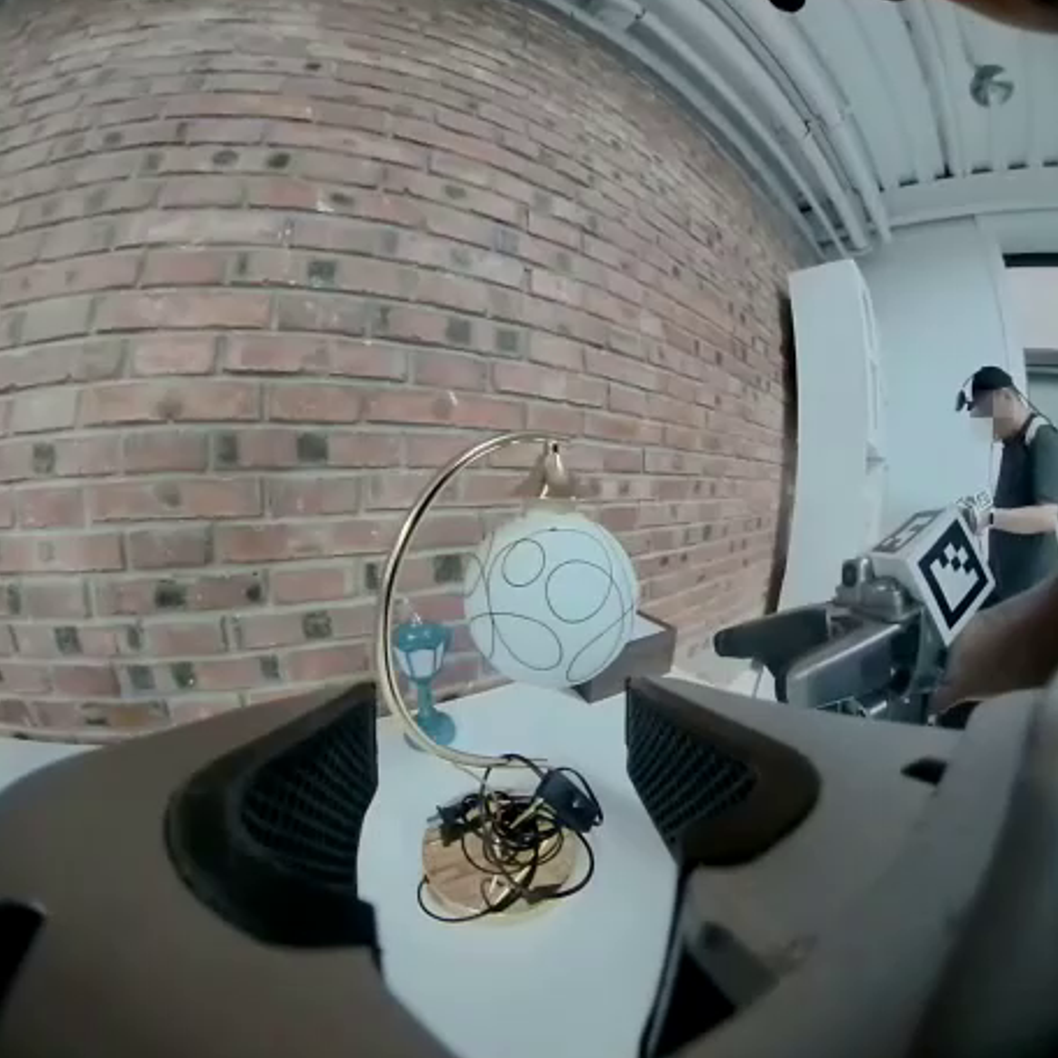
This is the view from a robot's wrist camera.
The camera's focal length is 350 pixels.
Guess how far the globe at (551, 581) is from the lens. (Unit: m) ~0.210 m
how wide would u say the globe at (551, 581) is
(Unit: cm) ~11.6 cm
